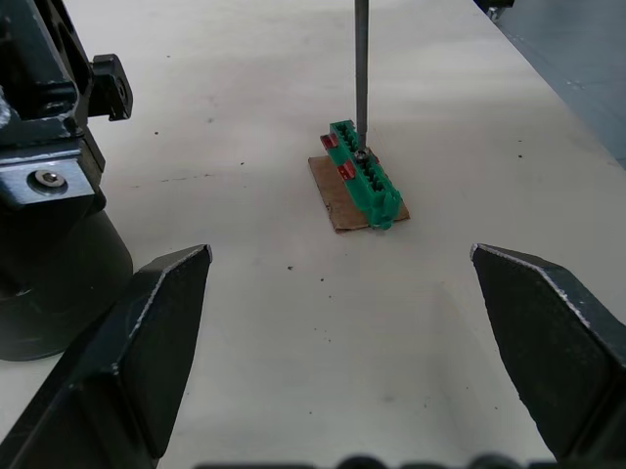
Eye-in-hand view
| the green block @ [365, 179] camera distance | 5.4 inches |
| distance camera to point [441, 318] | 4.4 inches |
| camera depth of point [582, 448] | 2.5 inches |
| depth at point [449, 385] | 3.9 inches |
| point [63, 199] distance from viewpoint | 3.0 inches |
